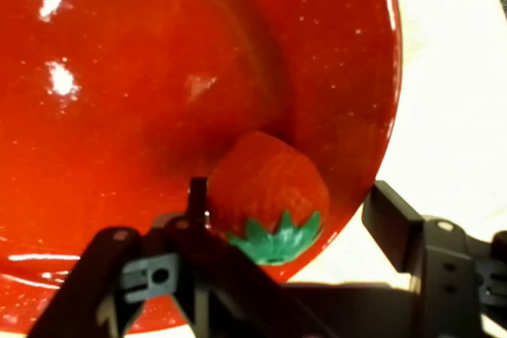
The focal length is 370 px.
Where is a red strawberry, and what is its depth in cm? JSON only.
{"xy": [267, 188], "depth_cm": 12.8}
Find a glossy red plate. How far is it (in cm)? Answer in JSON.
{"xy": [49, 152], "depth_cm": 15.8}
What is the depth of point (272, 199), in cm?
12.6
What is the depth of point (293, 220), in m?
0.13
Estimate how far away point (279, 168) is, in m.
0.13
